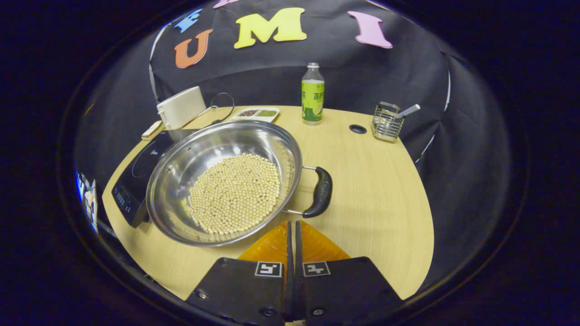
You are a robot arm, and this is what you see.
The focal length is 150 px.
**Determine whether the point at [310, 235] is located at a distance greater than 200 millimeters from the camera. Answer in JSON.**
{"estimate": false}

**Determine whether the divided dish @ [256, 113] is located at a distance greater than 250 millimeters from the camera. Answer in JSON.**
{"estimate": true}

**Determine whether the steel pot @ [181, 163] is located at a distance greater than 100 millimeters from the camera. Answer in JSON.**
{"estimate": true}

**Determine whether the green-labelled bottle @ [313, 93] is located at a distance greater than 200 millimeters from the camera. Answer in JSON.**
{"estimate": true}

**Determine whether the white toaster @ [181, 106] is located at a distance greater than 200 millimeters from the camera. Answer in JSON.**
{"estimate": true}

